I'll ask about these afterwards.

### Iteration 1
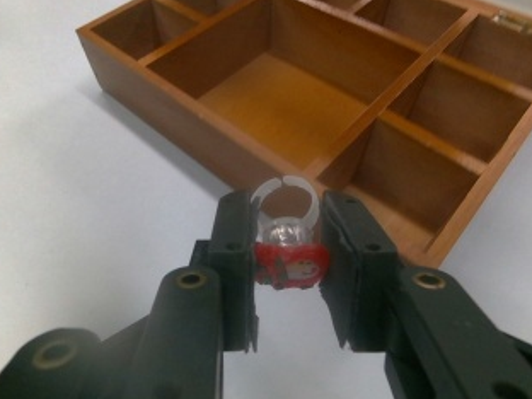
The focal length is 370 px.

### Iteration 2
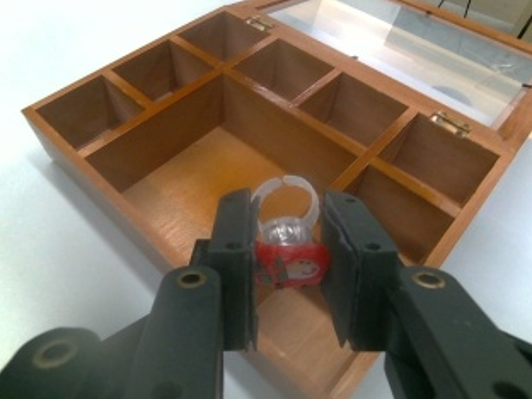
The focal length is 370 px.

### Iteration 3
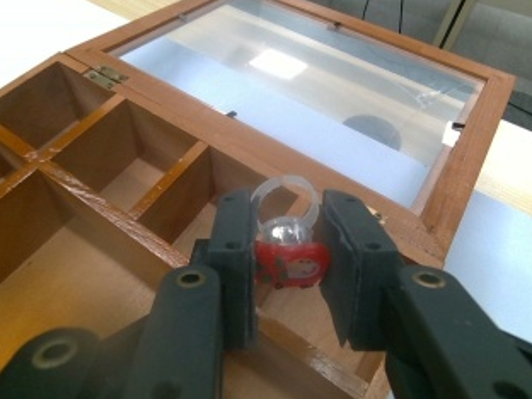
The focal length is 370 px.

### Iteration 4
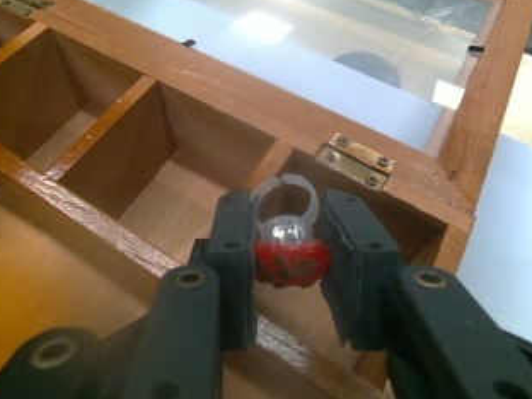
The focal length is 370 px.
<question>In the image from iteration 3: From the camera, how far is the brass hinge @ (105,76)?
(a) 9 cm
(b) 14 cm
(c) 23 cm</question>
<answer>c</answer>
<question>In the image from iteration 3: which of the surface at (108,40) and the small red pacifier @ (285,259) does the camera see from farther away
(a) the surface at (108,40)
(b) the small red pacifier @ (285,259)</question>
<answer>a</answer>
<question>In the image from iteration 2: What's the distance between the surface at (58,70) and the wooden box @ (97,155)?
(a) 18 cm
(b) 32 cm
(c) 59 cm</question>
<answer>a</answer>
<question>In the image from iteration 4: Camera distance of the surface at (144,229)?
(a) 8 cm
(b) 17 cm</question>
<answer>b</answer>
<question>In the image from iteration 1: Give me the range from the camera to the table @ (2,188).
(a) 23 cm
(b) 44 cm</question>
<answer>a</answer>
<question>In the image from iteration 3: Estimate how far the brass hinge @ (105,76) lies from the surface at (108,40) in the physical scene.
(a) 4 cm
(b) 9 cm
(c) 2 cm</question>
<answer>a</answer>
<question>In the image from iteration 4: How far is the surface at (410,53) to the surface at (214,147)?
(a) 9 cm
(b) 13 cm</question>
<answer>b</answer>
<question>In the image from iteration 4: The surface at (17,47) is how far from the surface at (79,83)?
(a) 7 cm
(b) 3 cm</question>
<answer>b</answer>
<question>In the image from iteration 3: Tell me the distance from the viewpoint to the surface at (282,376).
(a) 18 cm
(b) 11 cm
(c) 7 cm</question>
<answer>a</answer>
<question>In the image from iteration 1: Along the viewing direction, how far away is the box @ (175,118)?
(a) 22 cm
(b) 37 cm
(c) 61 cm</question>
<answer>a</answer>
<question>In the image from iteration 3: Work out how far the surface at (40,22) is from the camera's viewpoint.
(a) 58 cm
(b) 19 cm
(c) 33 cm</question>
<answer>c</answer>
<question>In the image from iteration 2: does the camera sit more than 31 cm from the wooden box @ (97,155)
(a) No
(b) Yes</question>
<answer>a</answer>
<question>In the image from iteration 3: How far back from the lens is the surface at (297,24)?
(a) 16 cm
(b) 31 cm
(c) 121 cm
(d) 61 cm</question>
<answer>b</answer>
